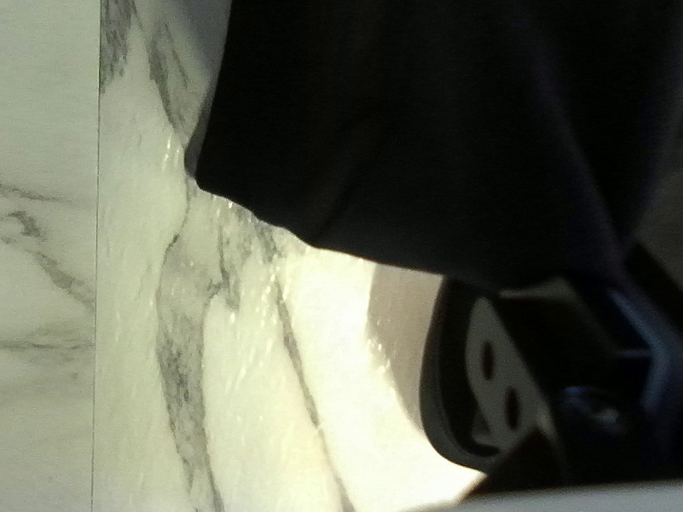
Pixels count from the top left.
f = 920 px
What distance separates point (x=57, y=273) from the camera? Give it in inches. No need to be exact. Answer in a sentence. It's 12 inches away.
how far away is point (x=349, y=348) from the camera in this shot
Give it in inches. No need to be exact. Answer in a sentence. The camera is 13 inches from point (x=349, y=348).
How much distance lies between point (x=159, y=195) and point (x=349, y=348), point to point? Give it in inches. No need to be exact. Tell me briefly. Around 3 inches.
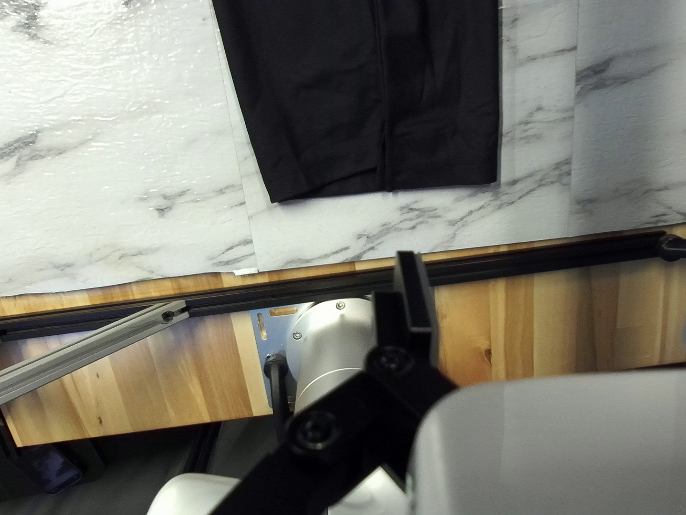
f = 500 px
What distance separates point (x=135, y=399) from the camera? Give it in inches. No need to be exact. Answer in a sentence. It's 22 inches away.
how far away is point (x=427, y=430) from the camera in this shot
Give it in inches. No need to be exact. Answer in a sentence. The camera is 3 inches from point (x=427, y=430).
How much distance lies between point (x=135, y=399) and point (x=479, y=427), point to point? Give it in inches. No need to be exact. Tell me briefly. Around 22 inches.
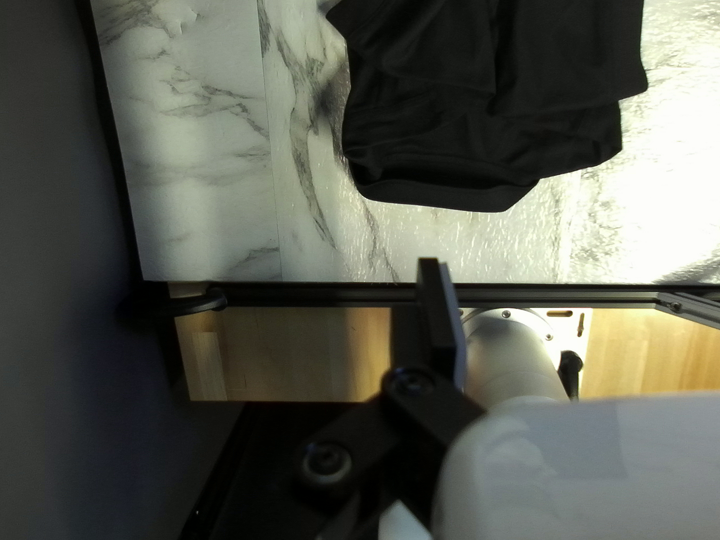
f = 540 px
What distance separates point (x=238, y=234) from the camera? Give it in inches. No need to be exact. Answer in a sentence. It's 23 inches away.
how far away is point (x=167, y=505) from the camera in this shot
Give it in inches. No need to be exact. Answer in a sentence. The camera is 28 inches from point (x=167, y=505).
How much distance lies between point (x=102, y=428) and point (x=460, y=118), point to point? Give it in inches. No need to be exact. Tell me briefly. Around 19 inches.
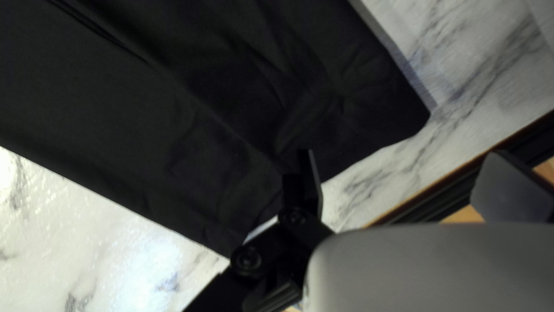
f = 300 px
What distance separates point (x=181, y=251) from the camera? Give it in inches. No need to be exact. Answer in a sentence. It's 12 inches away.
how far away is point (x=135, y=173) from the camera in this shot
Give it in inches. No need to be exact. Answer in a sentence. The camera is 10 inches from point (x=135, y=173).
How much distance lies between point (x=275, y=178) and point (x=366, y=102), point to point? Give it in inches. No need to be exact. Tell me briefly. Around 3 inches.
